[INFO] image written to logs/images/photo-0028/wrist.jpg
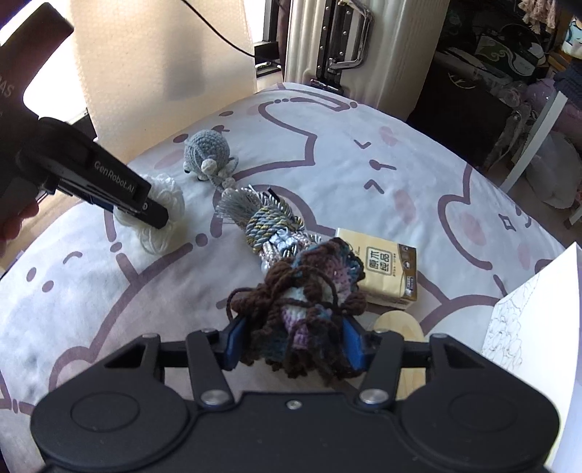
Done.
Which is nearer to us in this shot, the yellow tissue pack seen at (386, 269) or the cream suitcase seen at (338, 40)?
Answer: the yellow tissue pack
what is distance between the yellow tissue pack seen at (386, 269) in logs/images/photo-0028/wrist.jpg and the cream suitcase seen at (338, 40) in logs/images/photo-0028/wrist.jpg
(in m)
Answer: approx. 0.409 meters
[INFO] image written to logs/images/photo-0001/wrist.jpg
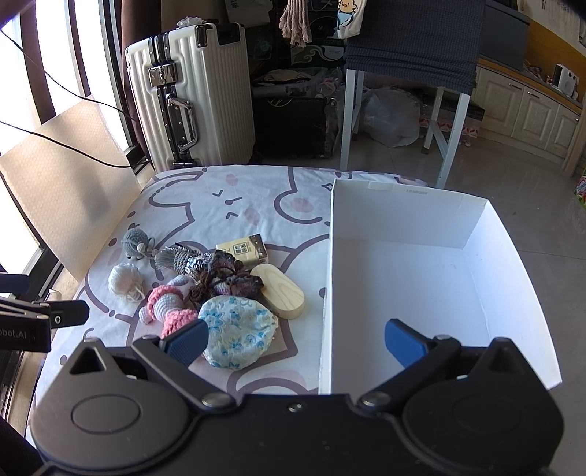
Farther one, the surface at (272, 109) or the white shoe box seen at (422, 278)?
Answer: the surface at (272, 109)
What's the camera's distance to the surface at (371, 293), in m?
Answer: approx. 0.380 meters
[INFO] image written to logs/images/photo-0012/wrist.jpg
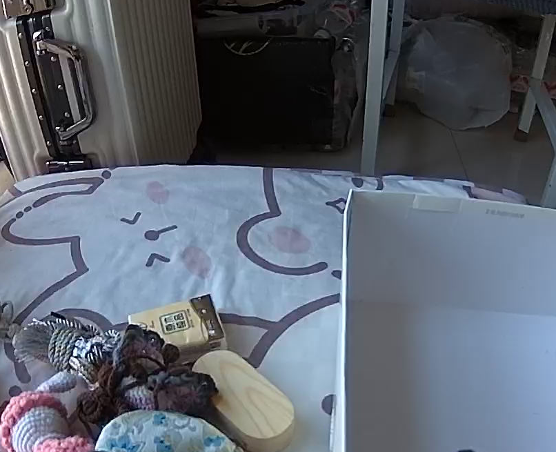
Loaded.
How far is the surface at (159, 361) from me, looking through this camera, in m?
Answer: approx. 0.350 meters
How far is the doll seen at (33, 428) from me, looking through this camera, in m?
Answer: approx. 0.303 meters
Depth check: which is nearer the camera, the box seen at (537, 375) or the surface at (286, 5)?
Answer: the box seen at (537, 375)
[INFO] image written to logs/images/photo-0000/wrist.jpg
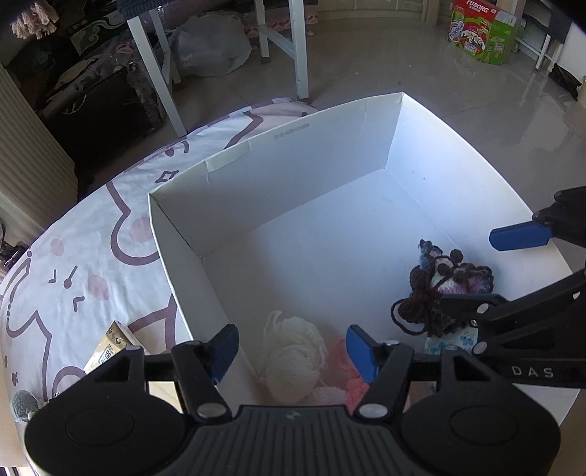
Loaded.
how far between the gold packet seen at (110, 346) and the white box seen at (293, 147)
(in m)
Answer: approx. 0.263 meters
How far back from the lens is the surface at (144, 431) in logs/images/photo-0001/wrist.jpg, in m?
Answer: approx. 0.040 meters
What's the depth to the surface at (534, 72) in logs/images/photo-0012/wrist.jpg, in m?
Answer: approx. 1.018 meters
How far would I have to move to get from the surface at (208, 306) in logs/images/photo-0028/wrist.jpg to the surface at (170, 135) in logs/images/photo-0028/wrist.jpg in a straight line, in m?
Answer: approx. 0.284 meters
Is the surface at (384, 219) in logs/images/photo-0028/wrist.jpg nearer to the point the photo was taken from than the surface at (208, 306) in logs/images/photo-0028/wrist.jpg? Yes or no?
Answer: no
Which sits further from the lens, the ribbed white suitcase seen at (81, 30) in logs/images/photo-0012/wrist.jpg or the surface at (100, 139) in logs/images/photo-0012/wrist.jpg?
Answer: the surface at (100, 139) in logs/images/photo-0012/wrist.jpg
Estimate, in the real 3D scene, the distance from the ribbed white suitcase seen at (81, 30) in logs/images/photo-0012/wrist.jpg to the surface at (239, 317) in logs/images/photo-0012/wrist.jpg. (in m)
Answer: approx. 0.413 meters
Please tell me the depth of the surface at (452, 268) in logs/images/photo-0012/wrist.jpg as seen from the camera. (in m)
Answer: approx. 0.419 meters
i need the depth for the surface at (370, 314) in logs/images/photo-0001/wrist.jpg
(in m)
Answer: approx. 0.359 meters
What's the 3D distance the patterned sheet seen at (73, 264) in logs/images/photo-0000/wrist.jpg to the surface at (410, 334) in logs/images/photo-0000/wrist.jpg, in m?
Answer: approx. 0.432 meters
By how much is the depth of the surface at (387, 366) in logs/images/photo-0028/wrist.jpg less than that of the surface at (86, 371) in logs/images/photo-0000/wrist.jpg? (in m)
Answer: 0.148 meters
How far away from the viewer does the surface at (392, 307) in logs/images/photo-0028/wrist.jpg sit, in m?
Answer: approx. 0.214 meters
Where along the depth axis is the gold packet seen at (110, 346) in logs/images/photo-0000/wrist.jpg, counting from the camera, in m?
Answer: approx. 0.226 meters
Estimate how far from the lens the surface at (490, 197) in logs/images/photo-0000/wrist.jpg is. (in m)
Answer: approx. 0.193 meters
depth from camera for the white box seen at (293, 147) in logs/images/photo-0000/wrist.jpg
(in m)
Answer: approx. 0.223 meters
